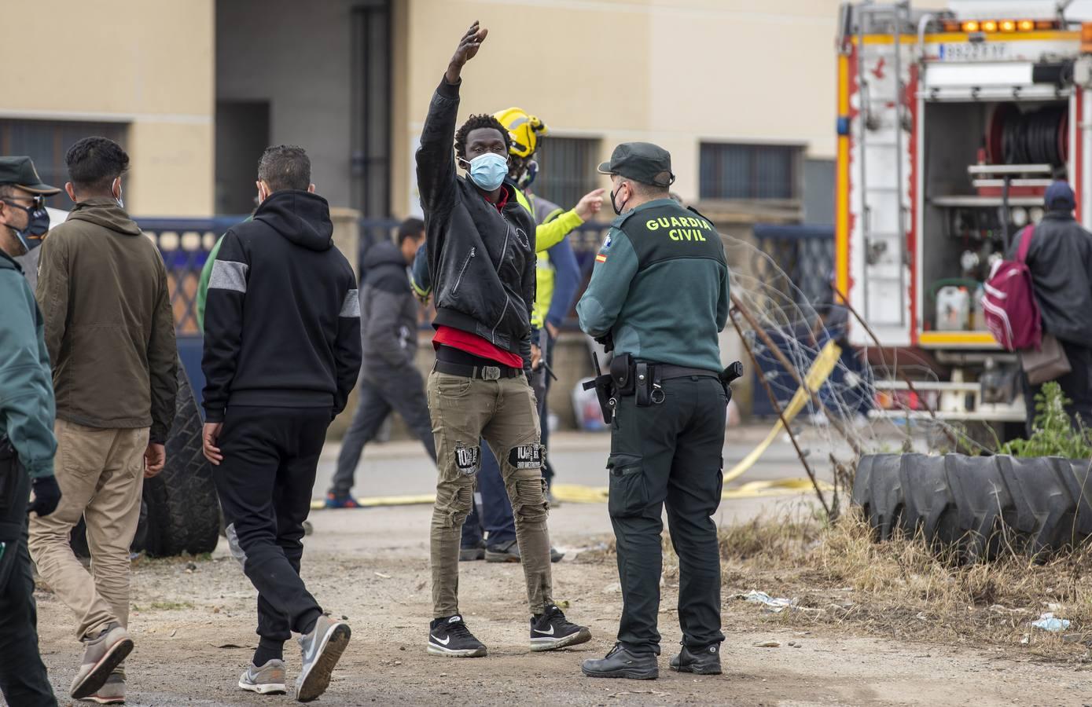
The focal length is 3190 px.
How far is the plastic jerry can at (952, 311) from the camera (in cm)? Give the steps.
Edge pixels: (952, 285), (952, 331)
Physical size ≈ 32.5 cm
Apparent size = 331 − 285 = 46 px
Distance = focal length × physical size ÷ apparent size = 3190 × 32.5 ÷ 46 = 2253.8 cm
